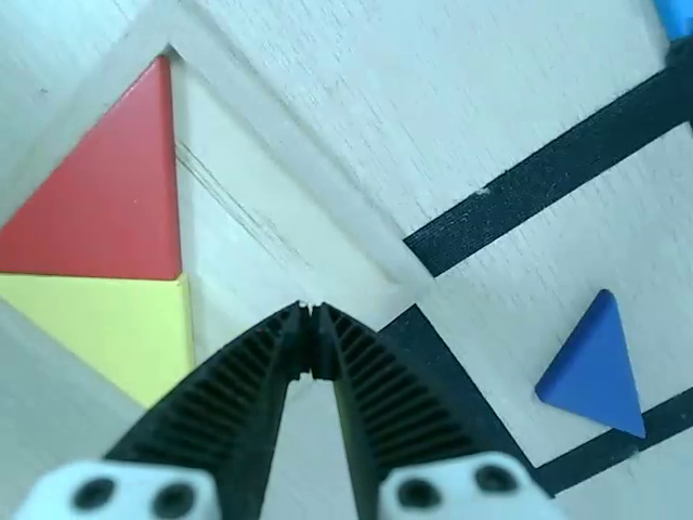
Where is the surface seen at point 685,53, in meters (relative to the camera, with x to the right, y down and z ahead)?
(0.102, -0.059, 0.145)

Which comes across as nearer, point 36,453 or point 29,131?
point 29,131

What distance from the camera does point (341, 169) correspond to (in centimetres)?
16.0

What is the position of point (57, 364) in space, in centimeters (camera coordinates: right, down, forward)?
(-10.6, 4.1, 18.5)

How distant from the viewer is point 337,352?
0.108 meters

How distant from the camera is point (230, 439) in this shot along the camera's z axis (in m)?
0.087

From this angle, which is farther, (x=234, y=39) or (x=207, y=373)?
(x=234, y=39)

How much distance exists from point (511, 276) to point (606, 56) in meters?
0.074

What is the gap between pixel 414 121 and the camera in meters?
0.154

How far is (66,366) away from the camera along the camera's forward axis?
0.185 metres

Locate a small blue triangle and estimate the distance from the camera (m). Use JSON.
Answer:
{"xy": [593, 367], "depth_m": 0.178}

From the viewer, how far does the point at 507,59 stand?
14.8 cm

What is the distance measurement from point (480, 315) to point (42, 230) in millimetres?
152

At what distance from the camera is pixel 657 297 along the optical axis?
178 millimetres

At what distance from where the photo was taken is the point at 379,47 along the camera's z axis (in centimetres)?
14.7

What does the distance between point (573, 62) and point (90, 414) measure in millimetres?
211

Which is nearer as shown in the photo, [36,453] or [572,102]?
[572,102]

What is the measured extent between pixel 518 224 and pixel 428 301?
40 millimetres
